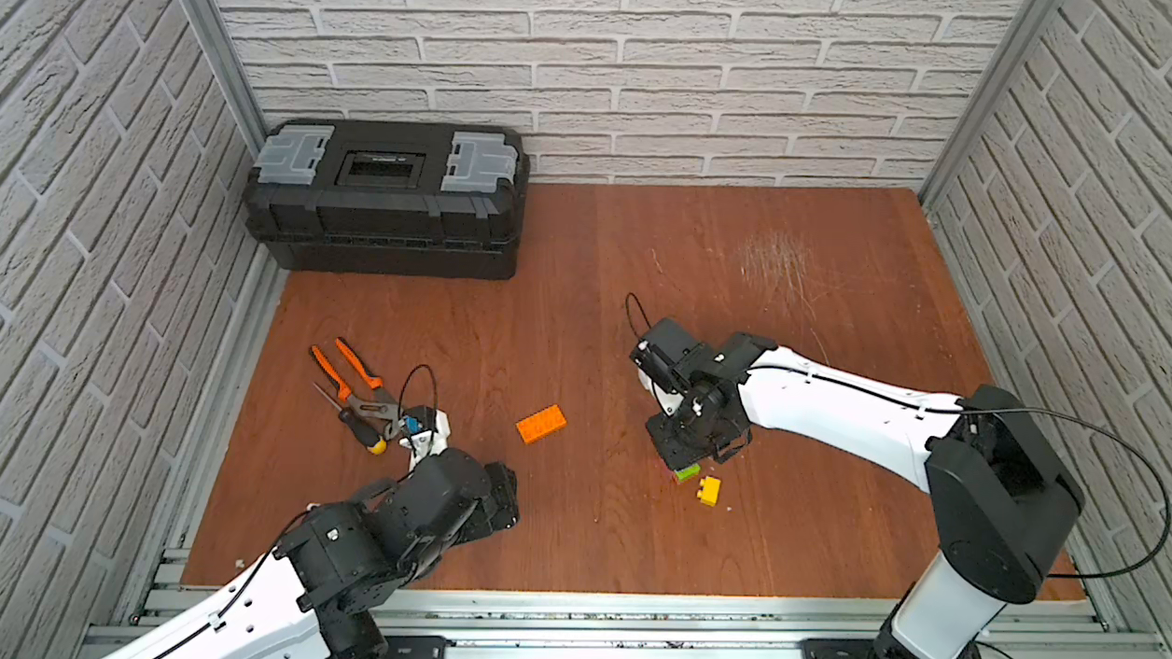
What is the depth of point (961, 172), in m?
1.182
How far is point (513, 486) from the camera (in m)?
0.765
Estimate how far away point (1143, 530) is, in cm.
80.5
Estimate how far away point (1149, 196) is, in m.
0.790
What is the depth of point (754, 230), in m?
1.187
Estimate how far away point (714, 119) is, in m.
1.150
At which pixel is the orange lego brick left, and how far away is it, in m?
(550, 419), 0.943 m
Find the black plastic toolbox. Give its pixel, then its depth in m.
(392, 197), 0.984 m
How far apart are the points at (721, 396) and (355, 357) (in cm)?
58.8
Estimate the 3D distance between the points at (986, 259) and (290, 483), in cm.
111.6
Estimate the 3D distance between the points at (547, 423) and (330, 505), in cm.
39.7
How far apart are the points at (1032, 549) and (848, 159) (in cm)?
86.2
